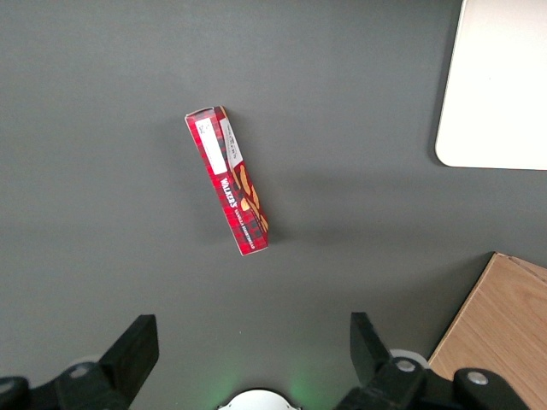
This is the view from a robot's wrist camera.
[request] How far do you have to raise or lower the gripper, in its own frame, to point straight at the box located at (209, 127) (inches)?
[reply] up 4.4
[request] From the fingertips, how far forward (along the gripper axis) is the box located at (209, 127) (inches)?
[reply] 11.5
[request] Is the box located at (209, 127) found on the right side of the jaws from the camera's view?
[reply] no
